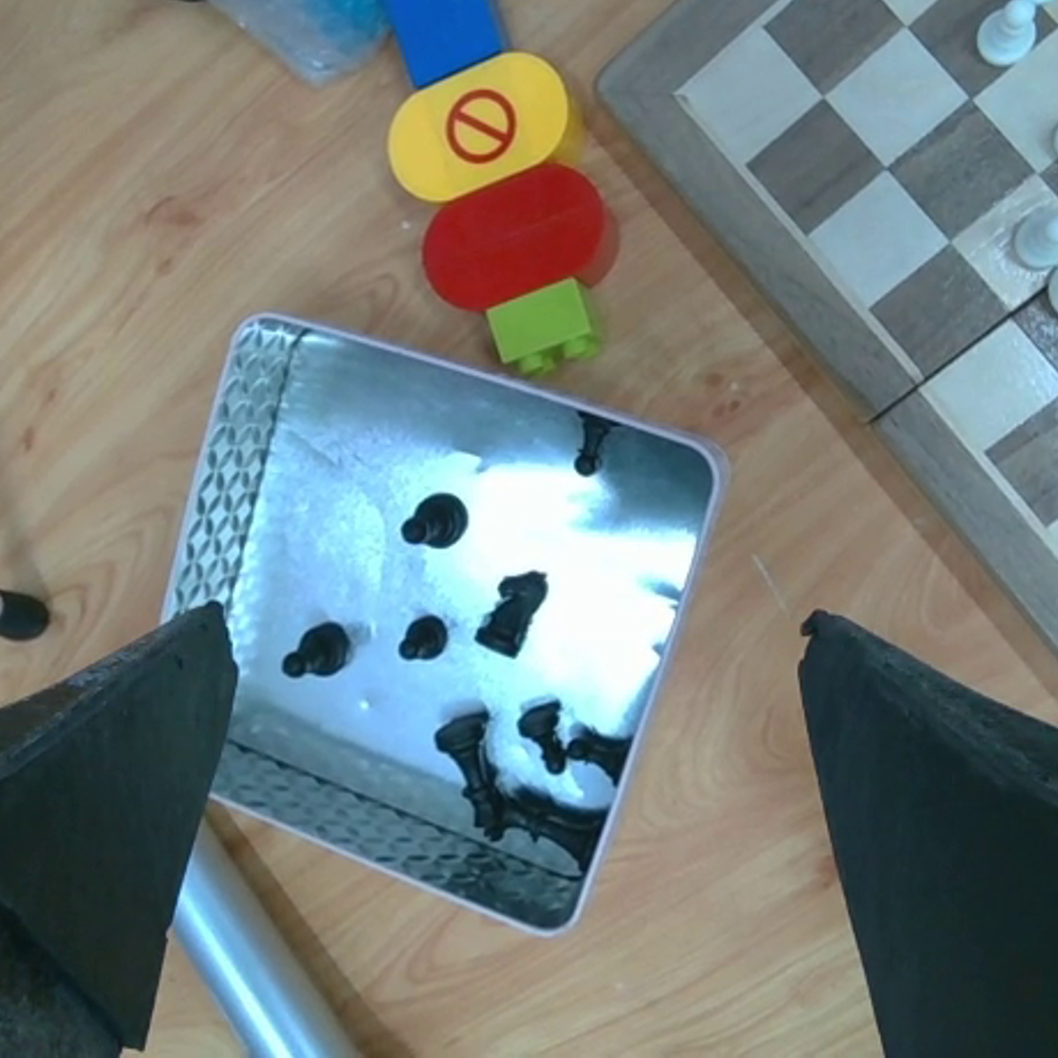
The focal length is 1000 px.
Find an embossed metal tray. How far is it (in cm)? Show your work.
Location: (360, 425)
Opposite edges: (175, 554), (653, 694)
Size in pixels = sqrt((653 - 175)^2 + (694 - 554)^2) = 498 px
Physical size: about 18.0 cm
Distance from the camera = focal length * physical size / size in pixels = 1000 * 18.0 / 498 = 36.1 cm
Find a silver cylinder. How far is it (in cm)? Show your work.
Location: (245, 978)
Opposite edges: (207, 987), (280, 939)
Size in pixels = sqrt((280 - 207)^2 + (987 - 939)^2) = 87 px
Physical size: about 3.1 cm
Distance from the camera = focal length * physical size / size in pixels = 1000 * 3.1 / 87 = 35.6 cm
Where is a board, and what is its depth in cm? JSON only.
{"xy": [849, 146], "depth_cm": 30.7}
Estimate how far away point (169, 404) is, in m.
0.401
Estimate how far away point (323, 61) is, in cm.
35.9
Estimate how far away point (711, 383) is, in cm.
34.8
